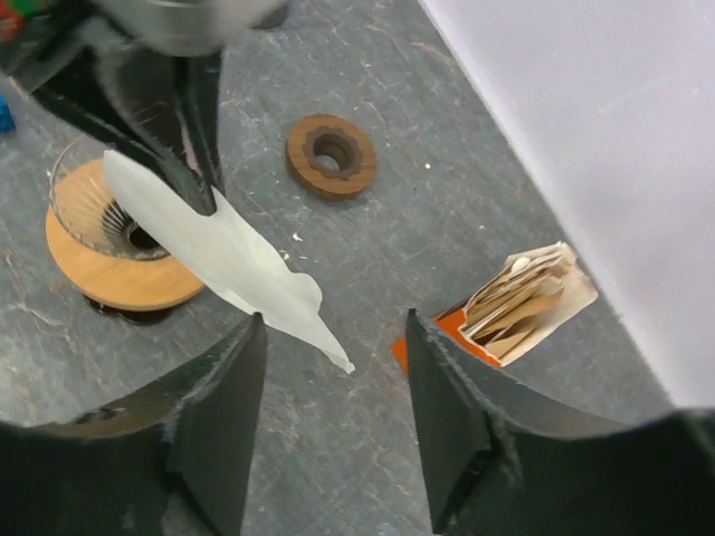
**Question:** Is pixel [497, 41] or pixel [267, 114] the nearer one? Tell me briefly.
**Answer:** In the comparison between pixel [497, 41] and pixel [267, 114], the closer to the camera is pixel [267, 114].

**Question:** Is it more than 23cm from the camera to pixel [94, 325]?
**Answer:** yes

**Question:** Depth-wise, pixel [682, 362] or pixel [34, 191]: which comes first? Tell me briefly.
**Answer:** Of pixel [682, 362] and pixel [34, 191], the shallower in depth is pixel [34, 191].

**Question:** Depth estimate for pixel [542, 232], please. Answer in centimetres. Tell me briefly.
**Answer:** The estimated depth of pixel [542, 232] from the camera is 62cm.

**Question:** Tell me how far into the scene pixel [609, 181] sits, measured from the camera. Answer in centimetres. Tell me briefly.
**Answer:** Pixel [609, 181] lies at roughly 60cm from the camera.

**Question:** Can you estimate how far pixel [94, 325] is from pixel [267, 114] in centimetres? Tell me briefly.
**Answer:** In the real scene, pixel [267, 114] and pixel [94, 325] are separated by 29cm, point to point.

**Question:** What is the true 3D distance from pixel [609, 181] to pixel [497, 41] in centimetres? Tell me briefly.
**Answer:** The straight-line distance between pixel [609, 181] and pixel [497, 41] is 24cm.

